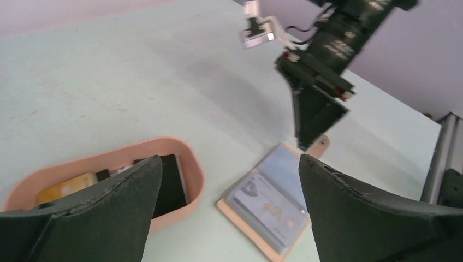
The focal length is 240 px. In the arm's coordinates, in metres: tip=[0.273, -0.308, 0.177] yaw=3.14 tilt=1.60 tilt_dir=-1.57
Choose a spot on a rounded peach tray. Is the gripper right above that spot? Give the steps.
Rounded peach tray: at (111, 160)
Going straight down, the gripper lands at: (201, 239)
Offset right in the picture ≈ -0.119 m
Offset up in the picture ≈ 0.078 m
Picture right, in the arm's axes = (cos(yaw), sin(yaw)) = (cos(3.14), sin(3.14)) = (-1.000, 0.002)
Picture up, in the arm's axes = (-sin(yaw), cos(yaw)) = (-0.002, -1.000)
Move = offset right × picture right + offset up × picture up = -0.119 × (-1.000, 0.002) + 0.078 × (-0.002, -1.000) = (0.119, -0.078) m
New position = tip + move = (0.273, -0.308) + (0.119, -0.078) = (0.392, -0.386) m
Distance to move = √(0.119² + (-0.078)²) = 0.142 m
Lined up (within 0.02 m)? 0.142 ≥ 0.02, so no
